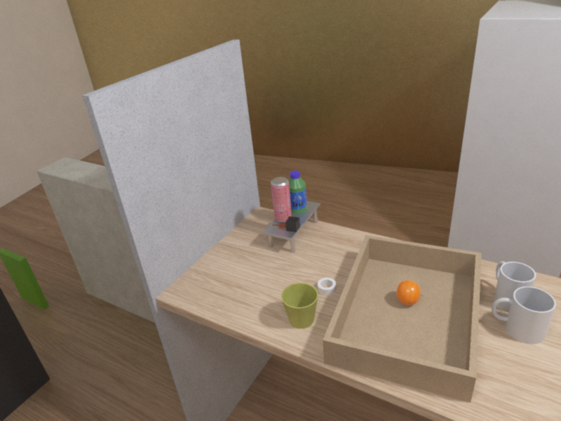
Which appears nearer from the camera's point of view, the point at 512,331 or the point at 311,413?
the point at 512,331

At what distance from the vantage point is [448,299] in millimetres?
1107

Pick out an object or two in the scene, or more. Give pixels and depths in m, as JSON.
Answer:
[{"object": "bottle", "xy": [297, 193], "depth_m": 1.356}, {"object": "can", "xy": [281, 198], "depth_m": 1.307}, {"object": "mug", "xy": [524, 318], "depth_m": 0.949}]

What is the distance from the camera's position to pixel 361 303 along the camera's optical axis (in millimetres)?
1119

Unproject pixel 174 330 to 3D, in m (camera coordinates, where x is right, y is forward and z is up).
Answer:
(-0.312, 1.308, -0.356)

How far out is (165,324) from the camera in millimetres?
1266

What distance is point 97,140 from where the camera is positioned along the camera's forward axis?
3.162 ft

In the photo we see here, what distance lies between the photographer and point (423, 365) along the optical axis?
2.835 ft

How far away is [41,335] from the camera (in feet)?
7.082

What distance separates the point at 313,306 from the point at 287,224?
12.99 inches

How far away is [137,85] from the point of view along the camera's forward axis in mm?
1007

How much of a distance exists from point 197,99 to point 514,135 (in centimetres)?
135.1

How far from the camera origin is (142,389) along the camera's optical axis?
6.046ft

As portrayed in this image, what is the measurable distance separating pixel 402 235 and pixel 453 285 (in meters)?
1.485

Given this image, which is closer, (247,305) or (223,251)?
(247,305)

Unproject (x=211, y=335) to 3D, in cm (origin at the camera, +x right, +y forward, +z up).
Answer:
(-23.2, 148.3, -41.7)

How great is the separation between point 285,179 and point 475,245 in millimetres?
1301

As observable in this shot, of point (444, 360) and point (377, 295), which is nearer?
point (444, 360)
